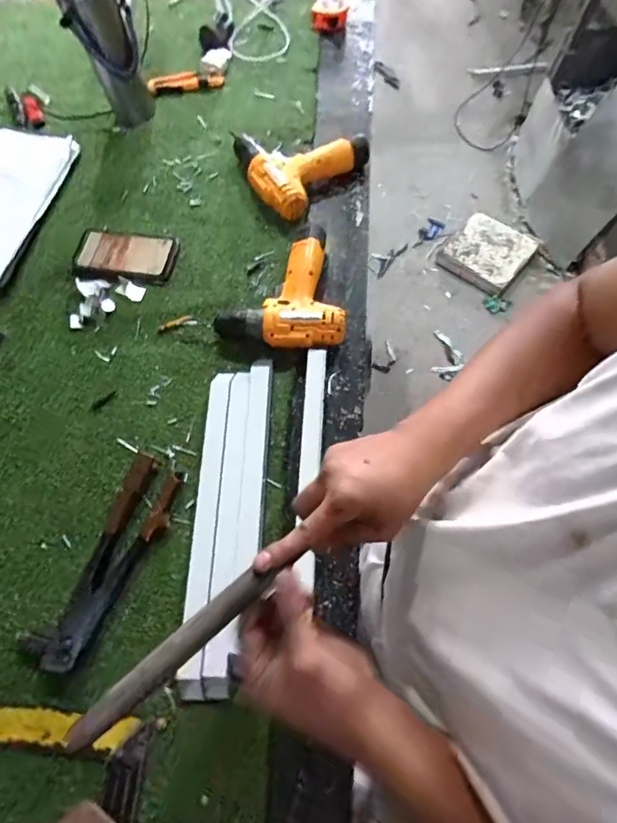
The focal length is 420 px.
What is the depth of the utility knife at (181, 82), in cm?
81.3
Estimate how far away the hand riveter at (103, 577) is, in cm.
52.0
